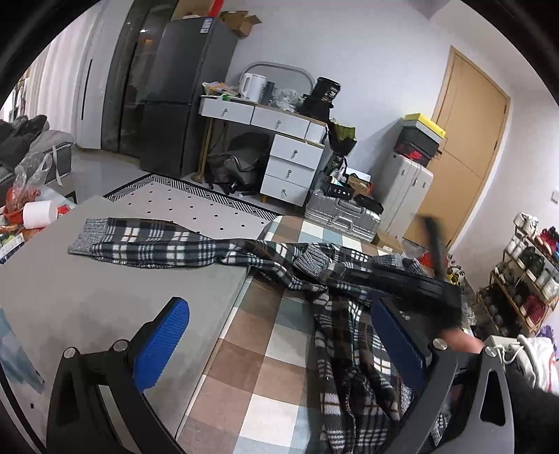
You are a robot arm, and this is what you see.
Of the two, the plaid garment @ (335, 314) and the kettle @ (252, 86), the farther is the kettle.
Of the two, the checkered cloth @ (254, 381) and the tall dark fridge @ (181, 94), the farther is the tall dark fridge.
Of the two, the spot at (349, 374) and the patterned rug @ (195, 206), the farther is the patterned rug @ (195, 206).
